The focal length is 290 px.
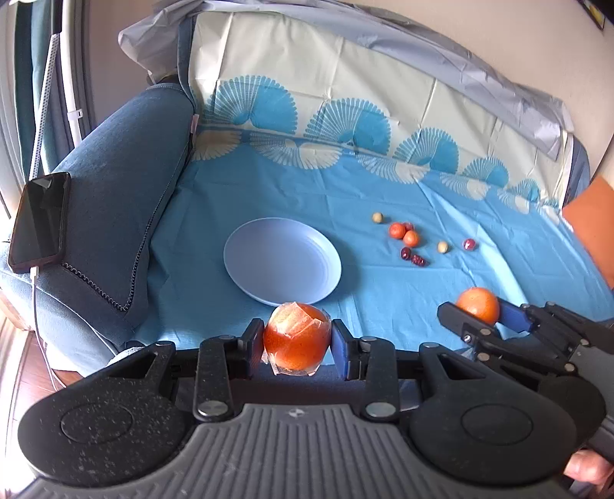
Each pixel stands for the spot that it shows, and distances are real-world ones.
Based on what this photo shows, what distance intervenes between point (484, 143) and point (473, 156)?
0.069 meters

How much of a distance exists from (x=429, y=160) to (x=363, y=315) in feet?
2.202

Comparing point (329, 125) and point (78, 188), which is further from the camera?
point (329, 125)

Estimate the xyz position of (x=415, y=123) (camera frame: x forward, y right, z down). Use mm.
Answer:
(775, 365, -416)

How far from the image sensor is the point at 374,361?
85mm

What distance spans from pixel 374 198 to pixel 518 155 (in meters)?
0.761

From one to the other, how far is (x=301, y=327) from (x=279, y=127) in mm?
733

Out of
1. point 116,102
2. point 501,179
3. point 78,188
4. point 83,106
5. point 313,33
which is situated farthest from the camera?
point 501,179

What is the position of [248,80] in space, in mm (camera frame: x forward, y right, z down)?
(650, -136, -469)

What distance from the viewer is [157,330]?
0.344m

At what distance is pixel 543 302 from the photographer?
56.3 cm

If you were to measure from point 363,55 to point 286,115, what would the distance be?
285 mm

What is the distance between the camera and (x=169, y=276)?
40.8 centimetres

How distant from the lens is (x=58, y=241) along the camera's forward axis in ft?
0.743

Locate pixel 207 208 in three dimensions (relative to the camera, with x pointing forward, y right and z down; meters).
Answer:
(0.550, -0.184, -0.097)

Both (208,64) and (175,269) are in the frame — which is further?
(208,64)

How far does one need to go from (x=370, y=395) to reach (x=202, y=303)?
1.198 feet

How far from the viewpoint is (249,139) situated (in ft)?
2.472

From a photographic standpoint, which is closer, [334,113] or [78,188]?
[78,188]

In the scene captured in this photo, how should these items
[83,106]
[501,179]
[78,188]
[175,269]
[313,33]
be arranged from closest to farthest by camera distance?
[78,188] < [175,269] < [313,33] < [83,106] < [501,179]

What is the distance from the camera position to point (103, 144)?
36.7 centimetres

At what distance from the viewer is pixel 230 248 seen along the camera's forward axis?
18.09 inches

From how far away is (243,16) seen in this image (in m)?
0.541
